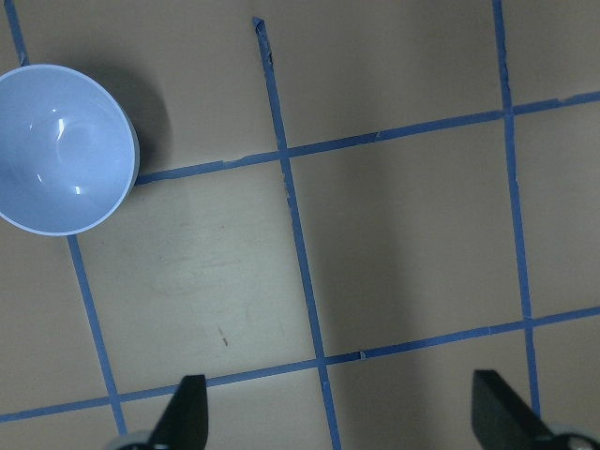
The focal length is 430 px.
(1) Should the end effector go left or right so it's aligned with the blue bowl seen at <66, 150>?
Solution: Confirmed: left.
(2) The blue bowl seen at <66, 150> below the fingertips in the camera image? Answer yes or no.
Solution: No.
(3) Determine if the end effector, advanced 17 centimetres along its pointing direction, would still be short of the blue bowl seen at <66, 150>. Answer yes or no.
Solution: Yes.
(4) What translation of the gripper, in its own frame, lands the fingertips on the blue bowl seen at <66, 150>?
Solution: Move the gripper 25.6 centimetres left, 10.3 centimetres up and 29.4 centimetres forward.
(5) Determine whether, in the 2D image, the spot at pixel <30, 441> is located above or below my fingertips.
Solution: The spot at pixel <30, 441> appears below the fingertips in the 2D image.
